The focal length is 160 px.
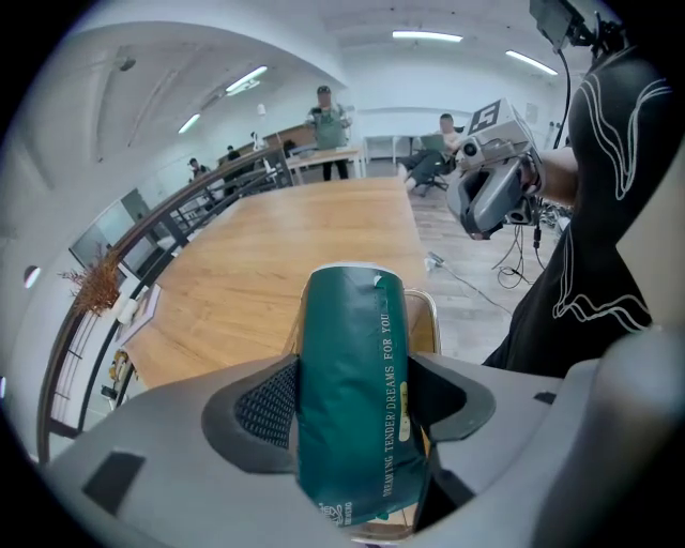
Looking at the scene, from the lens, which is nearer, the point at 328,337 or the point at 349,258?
the point at 328,337

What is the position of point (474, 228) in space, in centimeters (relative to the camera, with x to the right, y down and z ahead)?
(11.3, -4.2, 12.1)

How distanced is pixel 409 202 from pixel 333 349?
0.572m

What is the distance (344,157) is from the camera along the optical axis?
5.649ft

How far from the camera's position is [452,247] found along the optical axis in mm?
1482

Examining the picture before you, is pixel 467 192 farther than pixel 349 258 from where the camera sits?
No

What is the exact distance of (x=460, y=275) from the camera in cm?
125.2

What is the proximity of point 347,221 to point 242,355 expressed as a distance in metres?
0.429

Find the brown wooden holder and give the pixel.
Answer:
(425,318)

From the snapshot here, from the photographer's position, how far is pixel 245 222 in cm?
61.4

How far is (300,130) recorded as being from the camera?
3905 mm

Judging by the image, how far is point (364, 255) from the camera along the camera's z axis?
0.362 meters

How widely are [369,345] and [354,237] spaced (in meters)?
0.365

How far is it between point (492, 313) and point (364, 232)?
126.6cm

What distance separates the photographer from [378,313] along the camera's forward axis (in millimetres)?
85

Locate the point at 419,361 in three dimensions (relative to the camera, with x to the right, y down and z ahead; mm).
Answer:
(35, 43, 72)

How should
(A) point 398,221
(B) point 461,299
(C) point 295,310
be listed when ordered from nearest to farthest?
(C) point 295,310, (A) point 398,221, (B) point 461,299

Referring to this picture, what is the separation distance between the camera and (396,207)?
0.507 metres
